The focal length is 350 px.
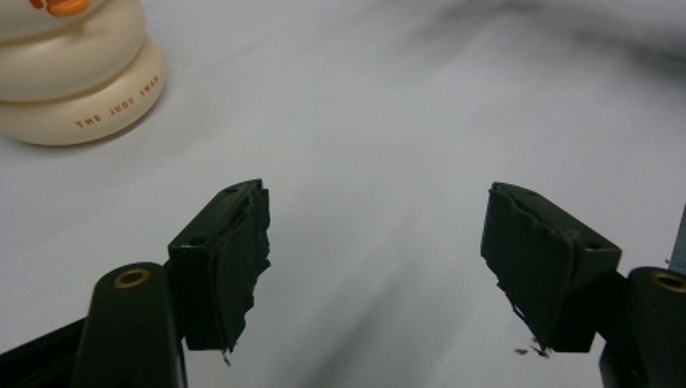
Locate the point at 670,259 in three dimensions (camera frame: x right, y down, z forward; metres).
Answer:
(0.176, 0.035, 0.186)

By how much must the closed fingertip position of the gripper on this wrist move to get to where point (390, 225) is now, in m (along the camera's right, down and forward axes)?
(0.016, 0.010, 0.074)

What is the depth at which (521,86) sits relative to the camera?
0.854 ft

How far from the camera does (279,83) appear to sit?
244 millimetres

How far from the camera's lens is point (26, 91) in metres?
0.163

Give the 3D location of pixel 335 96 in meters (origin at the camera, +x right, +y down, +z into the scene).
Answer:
(-0.004, -0.067, 0.240)

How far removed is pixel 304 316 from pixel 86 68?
16.0cm

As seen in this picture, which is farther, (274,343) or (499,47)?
(499,47)

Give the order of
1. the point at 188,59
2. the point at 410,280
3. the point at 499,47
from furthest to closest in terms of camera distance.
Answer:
the point at 499,47 → the point at 188,59 → the point at 410,280

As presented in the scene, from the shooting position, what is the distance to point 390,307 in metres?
0.162

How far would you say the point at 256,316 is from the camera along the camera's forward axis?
0.156 metres

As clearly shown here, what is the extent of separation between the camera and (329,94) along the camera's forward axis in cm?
24.1

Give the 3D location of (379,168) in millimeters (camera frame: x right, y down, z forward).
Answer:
(22, -14, 207)

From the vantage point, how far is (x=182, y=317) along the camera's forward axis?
71mm

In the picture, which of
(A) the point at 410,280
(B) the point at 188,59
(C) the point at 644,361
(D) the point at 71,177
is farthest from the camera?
(B) the point at 188,59

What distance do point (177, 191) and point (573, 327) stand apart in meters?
0.183

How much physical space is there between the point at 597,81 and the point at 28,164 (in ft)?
1.274

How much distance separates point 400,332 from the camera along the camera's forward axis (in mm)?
156

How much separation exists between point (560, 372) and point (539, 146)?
5.39 inches

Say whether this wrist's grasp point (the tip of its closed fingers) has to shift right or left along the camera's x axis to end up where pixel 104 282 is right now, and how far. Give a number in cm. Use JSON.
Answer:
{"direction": "left", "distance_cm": 5.7}

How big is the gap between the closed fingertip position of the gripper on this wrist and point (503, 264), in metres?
0.040

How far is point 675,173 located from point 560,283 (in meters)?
0.228

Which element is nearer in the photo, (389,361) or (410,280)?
(389,361)

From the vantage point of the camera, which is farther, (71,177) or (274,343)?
(71,177)

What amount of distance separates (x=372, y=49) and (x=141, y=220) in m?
0.203

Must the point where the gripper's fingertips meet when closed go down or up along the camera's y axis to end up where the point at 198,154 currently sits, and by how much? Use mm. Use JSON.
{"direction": "up", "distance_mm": 30}

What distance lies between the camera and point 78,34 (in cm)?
16.2
